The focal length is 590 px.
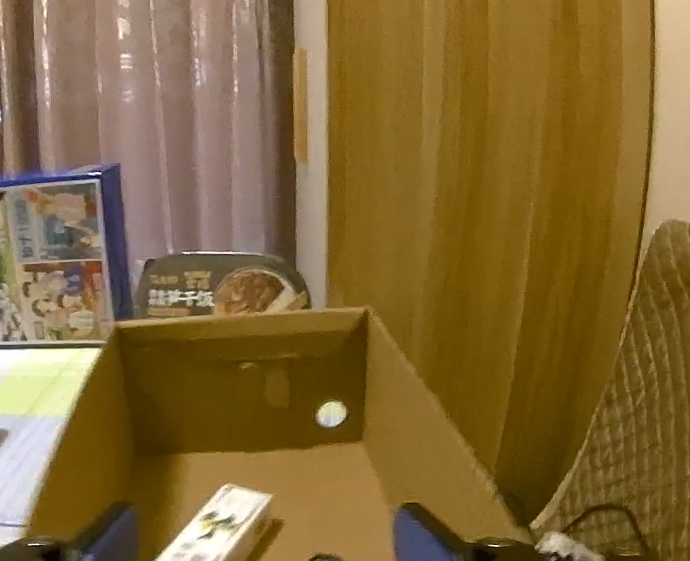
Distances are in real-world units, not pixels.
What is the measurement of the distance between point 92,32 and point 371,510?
1520 millimetres

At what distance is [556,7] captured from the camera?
0.760 meters

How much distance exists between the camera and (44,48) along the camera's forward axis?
139.8 cm

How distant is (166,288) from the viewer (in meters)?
0.673

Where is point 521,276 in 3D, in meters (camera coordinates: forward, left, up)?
(0.866, -0.263, 0.011)

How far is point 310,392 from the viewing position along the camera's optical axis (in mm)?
502

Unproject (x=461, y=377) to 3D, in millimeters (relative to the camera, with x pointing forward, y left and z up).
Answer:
(903, -182, -145)

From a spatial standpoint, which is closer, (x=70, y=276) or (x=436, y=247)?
(x=70, y=276)

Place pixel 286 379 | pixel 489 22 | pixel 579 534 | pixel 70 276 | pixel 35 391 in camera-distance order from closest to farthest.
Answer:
pixel 286 379 < pixel 35 391 < pixel 70 276 < pixel 489 22 < pixel 579 534

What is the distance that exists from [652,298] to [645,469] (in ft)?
0.743

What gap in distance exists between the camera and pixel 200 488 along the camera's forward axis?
452 mm

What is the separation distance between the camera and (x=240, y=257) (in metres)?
0.667

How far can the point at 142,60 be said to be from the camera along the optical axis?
146.7 cm

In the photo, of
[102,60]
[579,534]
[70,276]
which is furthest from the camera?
[102,60]

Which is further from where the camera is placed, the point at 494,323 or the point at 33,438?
the point at 494,323

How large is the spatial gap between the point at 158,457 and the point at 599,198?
0.718 m

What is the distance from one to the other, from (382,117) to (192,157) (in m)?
0.906

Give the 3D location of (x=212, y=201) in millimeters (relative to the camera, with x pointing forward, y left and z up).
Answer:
(1578, 350, 217)

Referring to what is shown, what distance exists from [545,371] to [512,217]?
0.847 ft

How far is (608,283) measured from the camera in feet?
2.921

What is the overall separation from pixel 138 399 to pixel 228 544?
0.562 ft

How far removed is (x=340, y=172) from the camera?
0.793 metres

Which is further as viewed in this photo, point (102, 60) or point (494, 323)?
point (102, 60)
